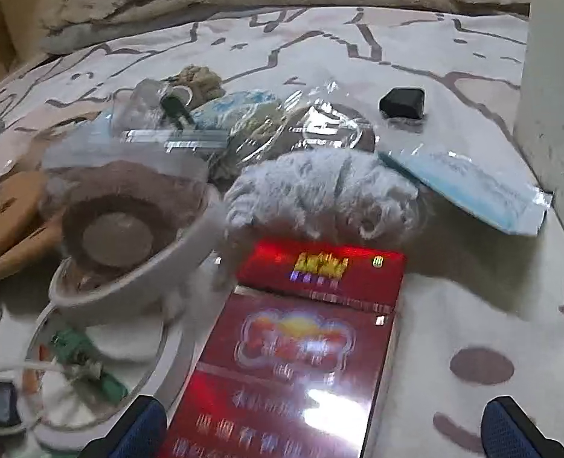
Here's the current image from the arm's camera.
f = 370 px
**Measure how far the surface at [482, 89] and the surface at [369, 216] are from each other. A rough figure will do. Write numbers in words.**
twenty-five centimetres

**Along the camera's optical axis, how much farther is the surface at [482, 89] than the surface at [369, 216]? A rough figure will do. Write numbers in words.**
sixteen centimetres

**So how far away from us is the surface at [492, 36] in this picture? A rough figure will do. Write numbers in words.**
forty-two centimetres

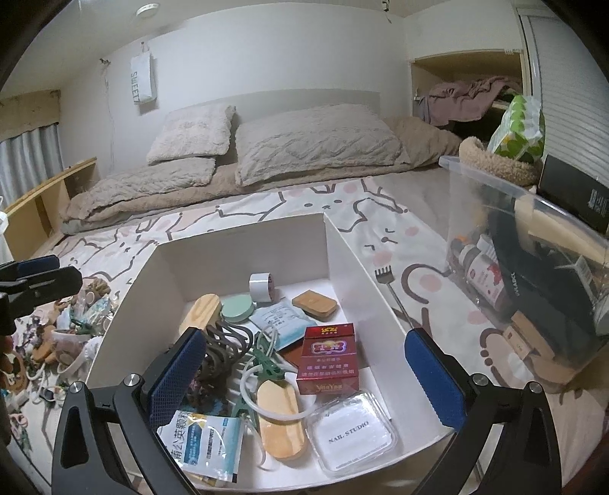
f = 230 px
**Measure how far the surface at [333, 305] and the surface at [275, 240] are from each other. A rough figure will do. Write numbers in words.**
twelve centimetres

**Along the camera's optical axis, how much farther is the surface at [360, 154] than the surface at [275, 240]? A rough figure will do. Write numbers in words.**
forty-seven centimetres

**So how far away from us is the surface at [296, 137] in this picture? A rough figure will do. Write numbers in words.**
eighty-one centimetres

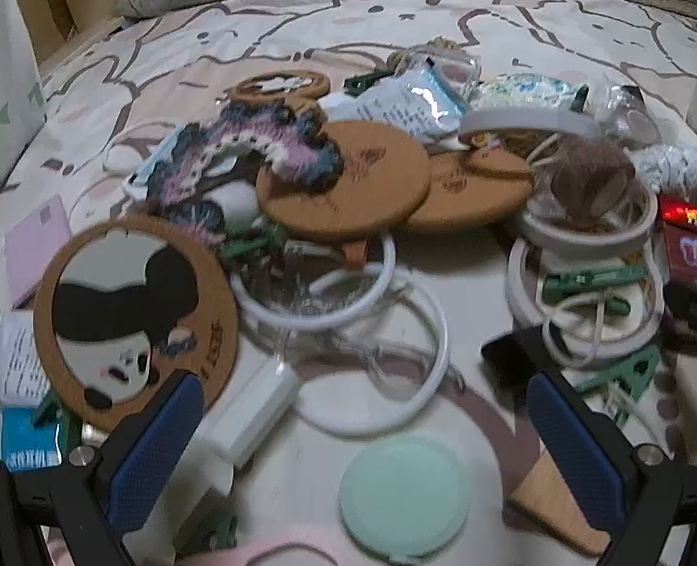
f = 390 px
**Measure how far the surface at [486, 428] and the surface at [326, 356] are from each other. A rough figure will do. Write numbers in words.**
eight centimetres

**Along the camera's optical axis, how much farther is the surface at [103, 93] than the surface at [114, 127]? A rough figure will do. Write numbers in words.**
seven centimetres

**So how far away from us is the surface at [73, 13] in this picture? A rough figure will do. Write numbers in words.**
sixty-four centimetres

